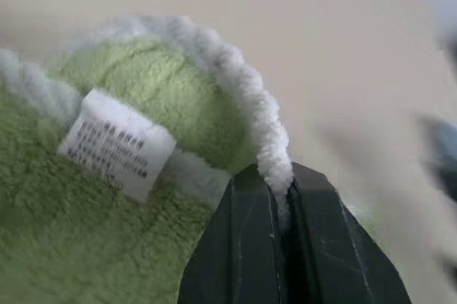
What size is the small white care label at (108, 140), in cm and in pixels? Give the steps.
True size ≈ 2.3 cm
Edge pixels: (76, 122), (161, 169)
Apparent size = sqrt((161 - 76)^2 + (169 - 122)^2) = 97 px
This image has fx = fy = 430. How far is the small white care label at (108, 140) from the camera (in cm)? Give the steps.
Depth = focal length * true size / apparent size = 430 * 2.3 / 97 = 10.2 cm
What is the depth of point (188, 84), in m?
0.111
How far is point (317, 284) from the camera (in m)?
0.061
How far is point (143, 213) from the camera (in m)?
0.104
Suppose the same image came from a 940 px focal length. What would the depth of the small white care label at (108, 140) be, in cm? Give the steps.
Depth = focal length * true size / apparent size = 940 * 2.3 / 97 = 22.3 cm
